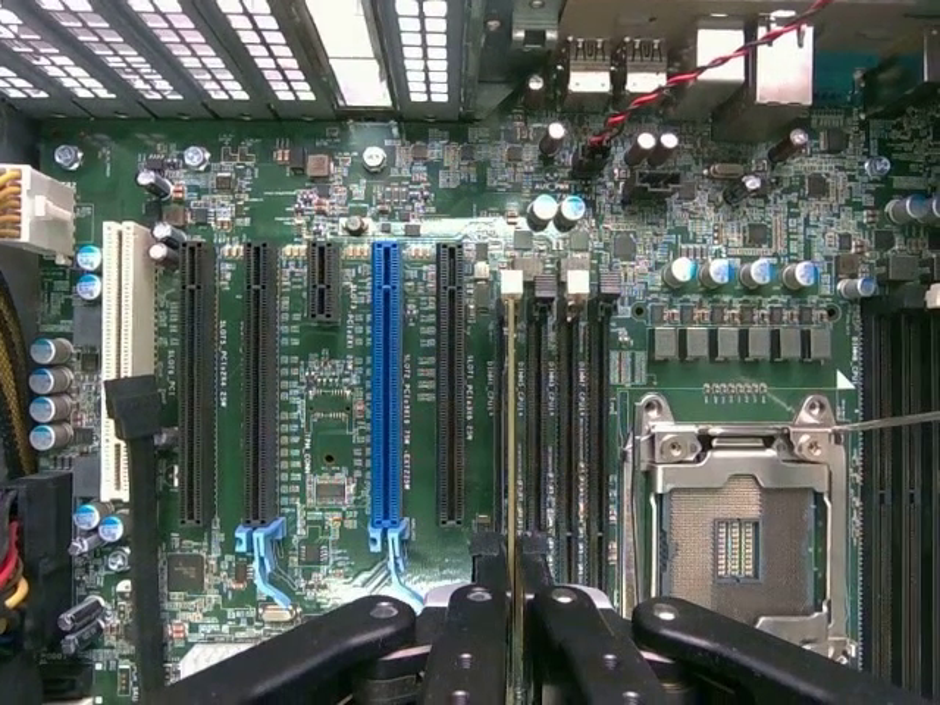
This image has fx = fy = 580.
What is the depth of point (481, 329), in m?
0.192
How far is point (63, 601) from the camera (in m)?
0.184
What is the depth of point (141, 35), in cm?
14.4
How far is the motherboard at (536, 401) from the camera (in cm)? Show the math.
Actual size: about 26.3 cm
Edges: (74, 412), (860, 394)
Size in pixels = sqrt((860 - 74)^2 + (412 - 394)^2) = 786 px
Distance = focal length * actual size / size in pixels = 580 * 26.3 / 786 = 19.4 cm
